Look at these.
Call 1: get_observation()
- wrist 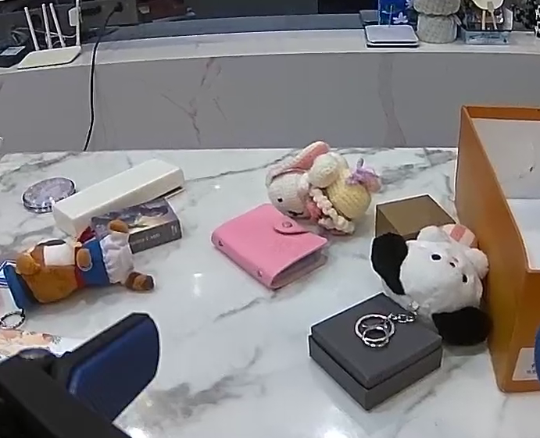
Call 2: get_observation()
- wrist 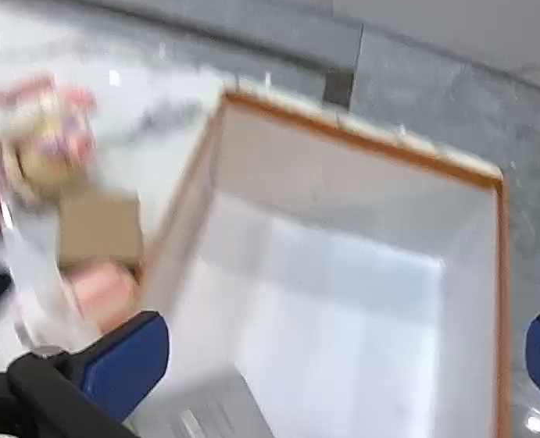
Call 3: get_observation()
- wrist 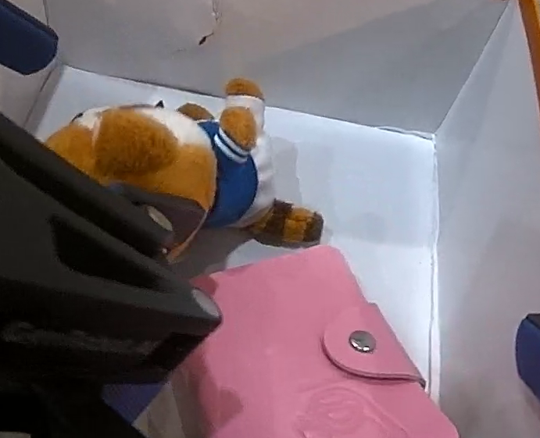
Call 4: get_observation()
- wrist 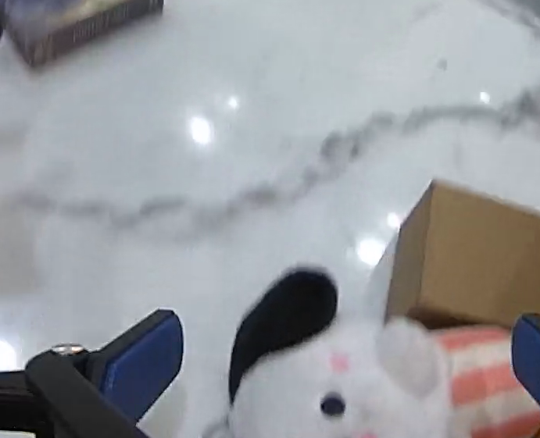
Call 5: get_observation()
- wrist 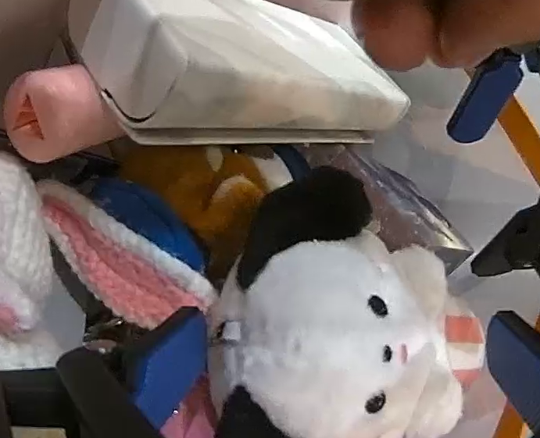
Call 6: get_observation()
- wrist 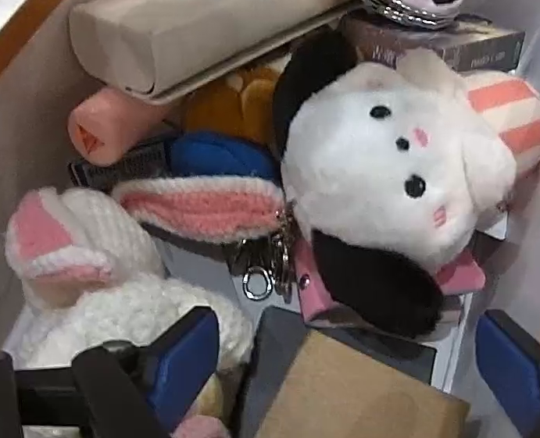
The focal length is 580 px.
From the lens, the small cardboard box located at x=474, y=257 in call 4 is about 21.9 centimetres away.
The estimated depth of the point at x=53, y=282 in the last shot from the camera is 18.4 centimetres.
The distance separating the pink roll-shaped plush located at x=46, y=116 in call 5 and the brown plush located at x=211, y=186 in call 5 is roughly 6.1 centimetres.
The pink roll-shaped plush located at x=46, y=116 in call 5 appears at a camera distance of 16.6 centimetres.
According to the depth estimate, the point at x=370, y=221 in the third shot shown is 27.2 centimetres from the camera.
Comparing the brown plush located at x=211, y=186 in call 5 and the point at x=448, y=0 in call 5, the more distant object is the brown plush located at x=211, y=186 in call 5.
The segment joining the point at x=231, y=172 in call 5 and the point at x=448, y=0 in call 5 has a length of 10.6 centimetres.
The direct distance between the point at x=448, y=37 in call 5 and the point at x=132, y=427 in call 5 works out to 9.4 centimetres.
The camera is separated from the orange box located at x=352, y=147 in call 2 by 41.2 centimetres.
